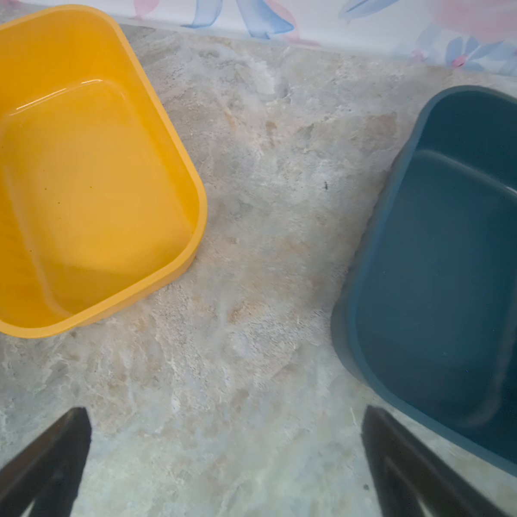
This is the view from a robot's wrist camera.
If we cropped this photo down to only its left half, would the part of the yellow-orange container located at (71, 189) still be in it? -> yes
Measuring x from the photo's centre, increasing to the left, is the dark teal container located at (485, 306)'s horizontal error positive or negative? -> negative
